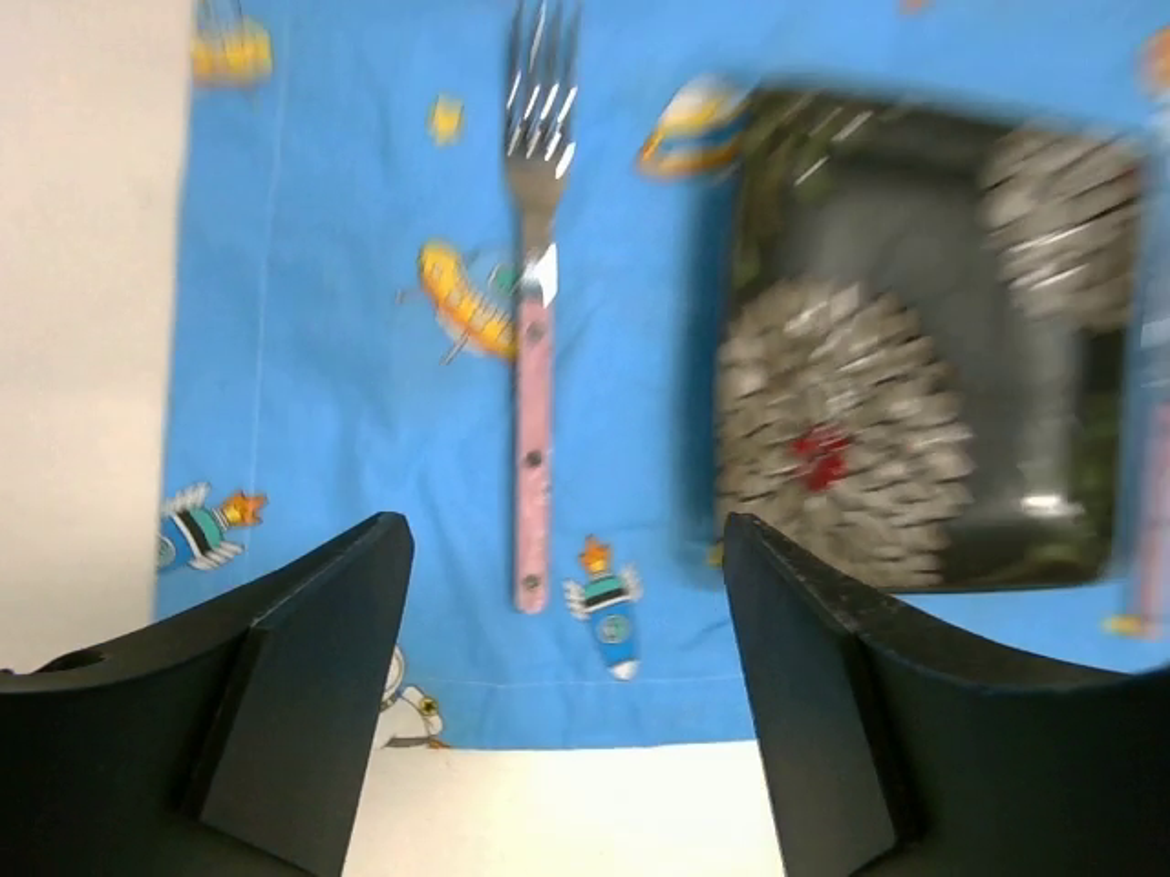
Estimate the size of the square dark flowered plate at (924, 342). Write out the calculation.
Real span ~ 18.9 cm
Edge pixels: (903, 588), (944, 113)
Apparent span = sqrt((944 - 903)**2 + (588 - 113)**2) = 477 px
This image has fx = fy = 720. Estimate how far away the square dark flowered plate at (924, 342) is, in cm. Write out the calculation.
Distance = focal length * real span / apparent span = 720 * 18.9 / 477 = 28.5 cm
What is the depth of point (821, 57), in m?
0.284
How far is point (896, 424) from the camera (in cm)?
29.5
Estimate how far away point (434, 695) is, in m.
0.263
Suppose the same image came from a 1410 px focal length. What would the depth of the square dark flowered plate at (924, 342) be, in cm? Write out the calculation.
Distance = focal length * real span / apparent span = 1410 * 18.9 / 477 = 55.9 cm
